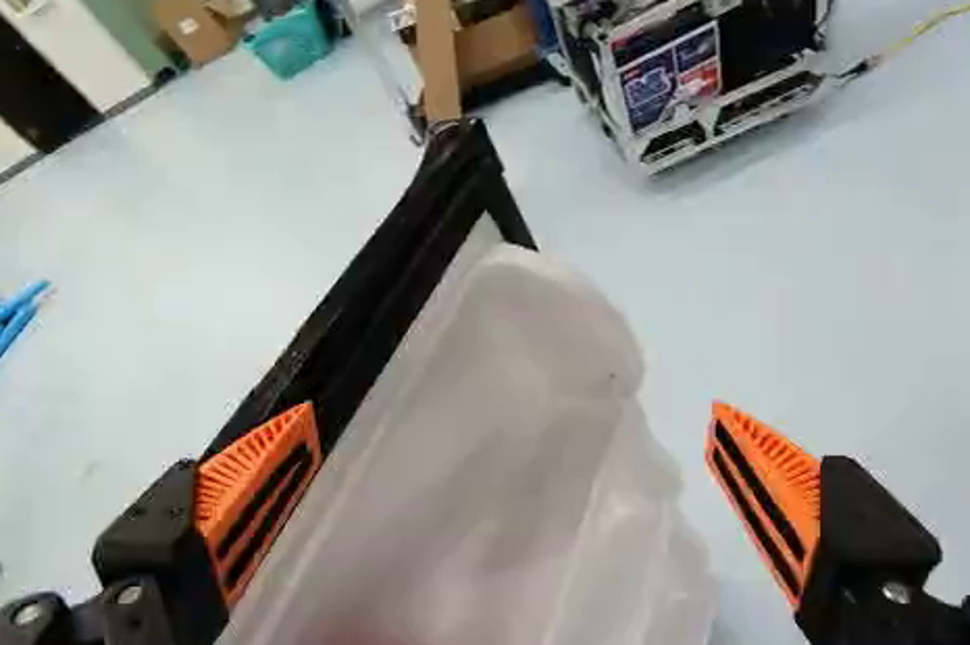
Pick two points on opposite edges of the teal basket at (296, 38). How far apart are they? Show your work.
Actual span ≈ 47.4 cm
Opposite edges: (261, 57), (320, 27)
Apparent span = √((320 - 261)² + (57 - 27)²) = 66 px
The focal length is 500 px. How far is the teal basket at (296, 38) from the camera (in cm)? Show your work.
Distance = focal length × actual span / apparent span = 500 × 47.4 / 66 = 359.1 cm
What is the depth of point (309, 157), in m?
2.520
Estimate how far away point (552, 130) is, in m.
1.803
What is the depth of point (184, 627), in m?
0.112
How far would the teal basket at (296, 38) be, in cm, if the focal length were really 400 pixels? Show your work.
Distance = focal length × actual span / apparent span = 400 × 47.4 / 66 = 287.3 cm
